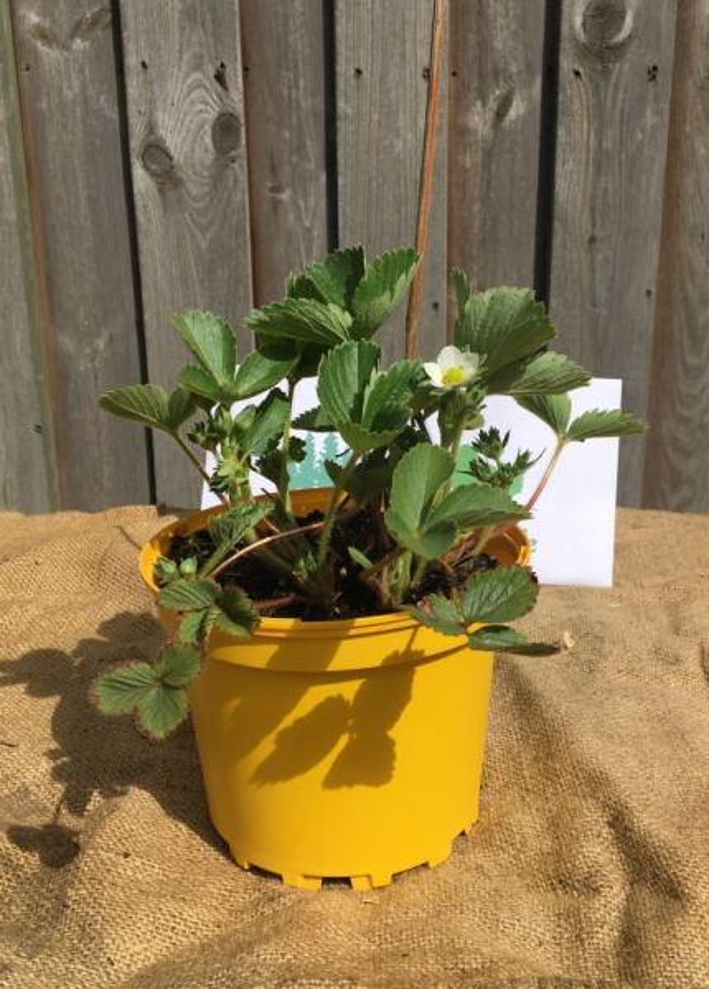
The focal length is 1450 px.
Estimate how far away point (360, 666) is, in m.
0.697
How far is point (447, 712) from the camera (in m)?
0.742
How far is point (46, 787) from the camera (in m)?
0.853
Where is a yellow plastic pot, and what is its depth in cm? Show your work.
Pixel: (338, 735)
Edge pixels: (140, 571), (470, 824)
Apparent size = sqrt((470 - 140)^2 + (824 - 571)^2) = 416 px
Actual size: about 21.1 cm
Depth = focal length * actual size / apparent size = 1450 * 21.1 / 416 = 73.5 cm
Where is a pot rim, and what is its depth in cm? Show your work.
Pixel: (297, 623)
Edge pixels: (139, 561), (525, 564)
Apparent size = sqrt((525 - 139)^2 + (564 - 561)^2) = 386 px
Actual size: about 18.5 cm
Depth = focal length * actual size / apparent size = 1450 * 18.5 / 386 = 69.5 cm
